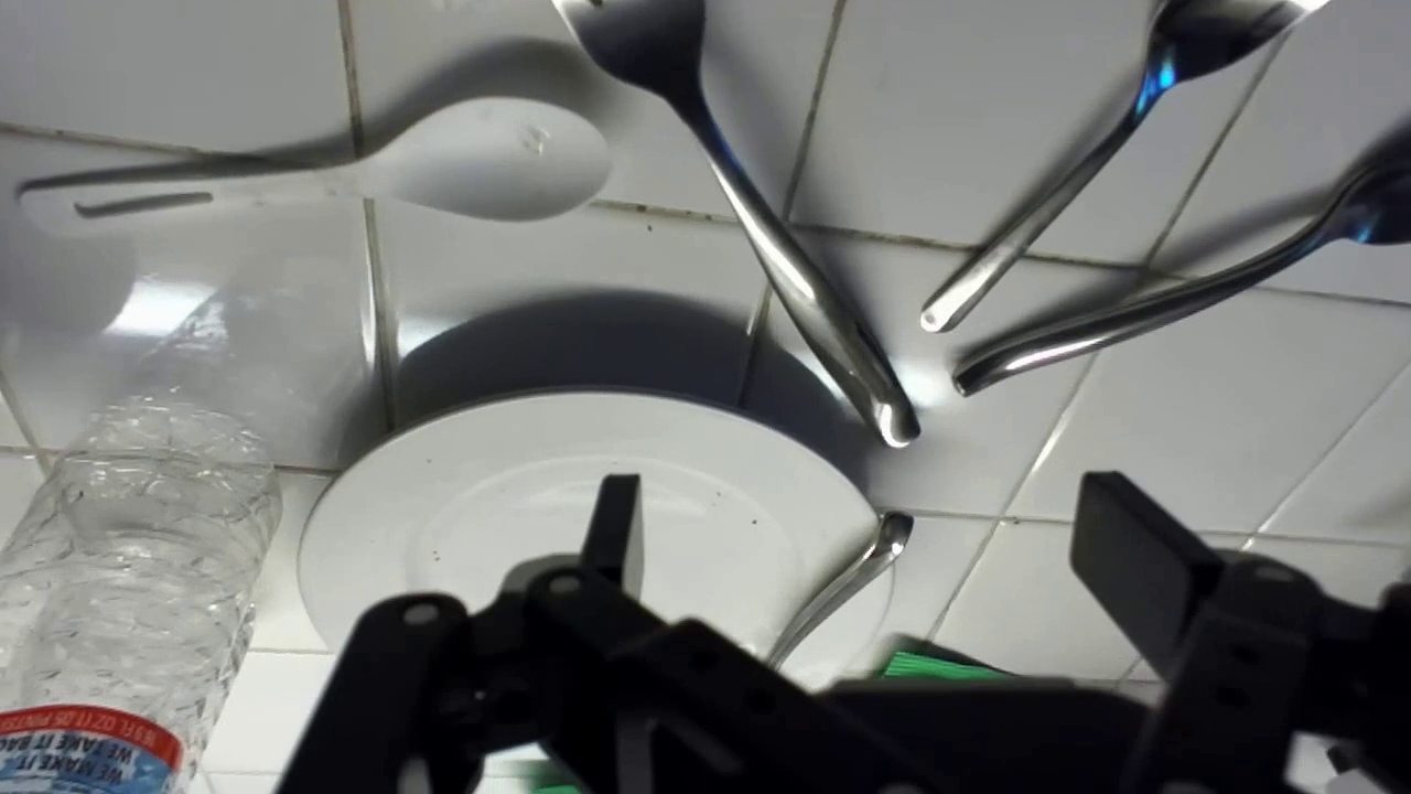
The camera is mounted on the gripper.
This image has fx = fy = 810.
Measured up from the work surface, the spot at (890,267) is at 0 mm.
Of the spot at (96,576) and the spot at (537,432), the spot at (96,576) is higher.
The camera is 199 mm above the work surface.
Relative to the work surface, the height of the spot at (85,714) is 101 mm.
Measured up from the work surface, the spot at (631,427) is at 17 mm.
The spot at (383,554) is 17 mm above the work surface.
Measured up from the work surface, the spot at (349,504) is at 20 mm.
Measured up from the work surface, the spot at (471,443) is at 17 mm.
